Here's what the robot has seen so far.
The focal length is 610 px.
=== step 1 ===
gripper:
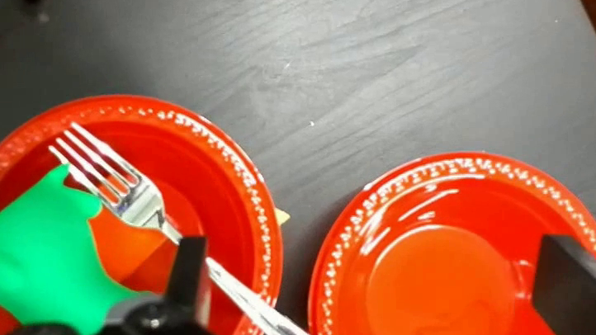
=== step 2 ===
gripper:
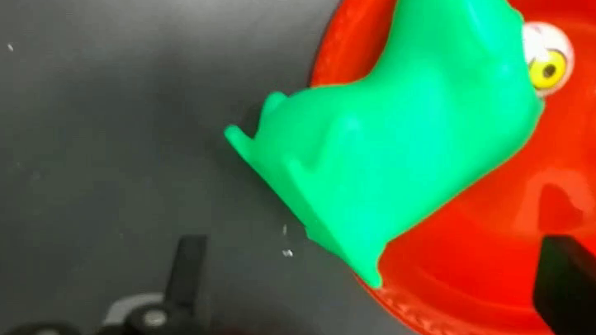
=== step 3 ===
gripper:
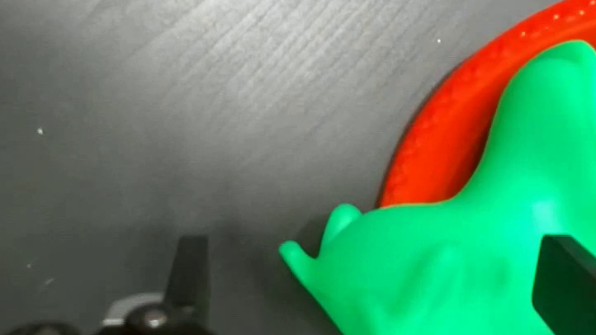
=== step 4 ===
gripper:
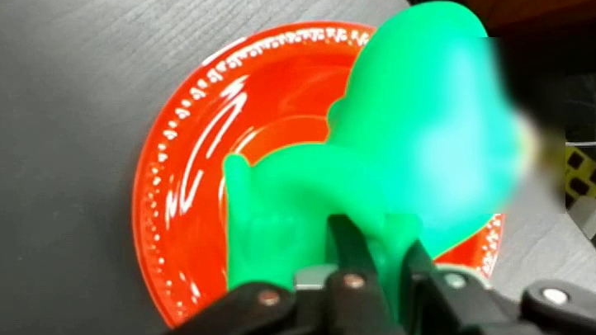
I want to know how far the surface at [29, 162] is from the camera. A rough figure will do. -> 295 mm
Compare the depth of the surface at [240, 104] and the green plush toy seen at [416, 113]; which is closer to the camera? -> The green plush toy seen at [416, 113]
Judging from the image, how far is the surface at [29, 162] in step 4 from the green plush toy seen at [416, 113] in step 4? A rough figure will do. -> 206 mm
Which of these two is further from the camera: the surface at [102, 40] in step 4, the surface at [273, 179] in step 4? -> The surface at [102, 40] in step 4
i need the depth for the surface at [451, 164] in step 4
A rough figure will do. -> 173 mm
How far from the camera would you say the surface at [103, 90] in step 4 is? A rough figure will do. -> 301 mm
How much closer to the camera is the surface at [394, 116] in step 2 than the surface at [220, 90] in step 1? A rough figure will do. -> 149 mm
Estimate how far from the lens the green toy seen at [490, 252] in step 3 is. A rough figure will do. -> 196 mm
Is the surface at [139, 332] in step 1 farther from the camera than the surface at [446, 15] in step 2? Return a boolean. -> False
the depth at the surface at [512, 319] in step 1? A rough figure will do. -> 390 mm
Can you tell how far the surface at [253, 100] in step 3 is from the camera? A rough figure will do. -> 228 mm
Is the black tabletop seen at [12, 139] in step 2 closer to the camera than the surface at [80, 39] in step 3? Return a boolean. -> False
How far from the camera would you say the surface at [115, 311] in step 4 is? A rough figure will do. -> 310 mm
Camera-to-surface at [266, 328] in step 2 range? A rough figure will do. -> 304 mm
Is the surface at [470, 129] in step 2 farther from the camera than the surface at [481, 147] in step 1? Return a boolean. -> False
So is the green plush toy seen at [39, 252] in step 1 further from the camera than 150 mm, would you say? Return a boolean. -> True
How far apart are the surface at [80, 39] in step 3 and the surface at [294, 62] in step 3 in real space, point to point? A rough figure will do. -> 79 mm
